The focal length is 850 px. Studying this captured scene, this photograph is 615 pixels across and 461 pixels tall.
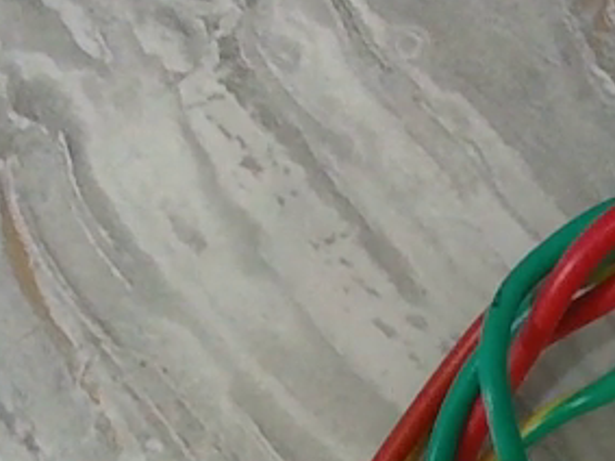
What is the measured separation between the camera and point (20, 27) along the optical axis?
12.6 centimetres

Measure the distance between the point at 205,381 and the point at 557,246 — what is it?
0.048 metres

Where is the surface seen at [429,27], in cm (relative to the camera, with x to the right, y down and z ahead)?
(1.6, -2.6, 10.9)

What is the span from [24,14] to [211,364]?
57 mm

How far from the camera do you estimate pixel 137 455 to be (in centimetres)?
11.2

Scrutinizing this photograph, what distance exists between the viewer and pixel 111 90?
121 millimetres

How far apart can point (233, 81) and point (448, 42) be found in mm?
29

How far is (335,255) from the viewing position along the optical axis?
10.8 centimetres

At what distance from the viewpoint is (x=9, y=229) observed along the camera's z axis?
4.81 inches

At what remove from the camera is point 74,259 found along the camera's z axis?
11.9cm

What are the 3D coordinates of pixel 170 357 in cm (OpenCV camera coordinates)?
(-1.7, 1.6, 11.3)

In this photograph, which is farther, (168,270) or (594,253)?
(168,270)

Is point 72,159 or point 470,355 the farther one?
point 72,159

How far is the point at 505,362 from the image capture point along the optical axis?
0.290 feet

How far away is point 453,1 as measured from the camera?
10.9 centimetres

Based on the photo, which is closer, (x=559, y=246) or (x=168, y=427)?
(x=559, y=246)

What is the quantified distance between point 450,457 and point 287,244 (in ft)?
0.112

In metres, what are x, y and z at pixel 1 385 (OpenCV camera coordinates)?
(-0.040, 0.021, 0.119)

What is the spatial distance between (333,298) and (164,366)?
2.4 centimetres

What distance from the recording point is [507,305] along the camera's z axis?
3.48 inches

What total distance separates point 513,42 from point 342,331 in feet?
0.140
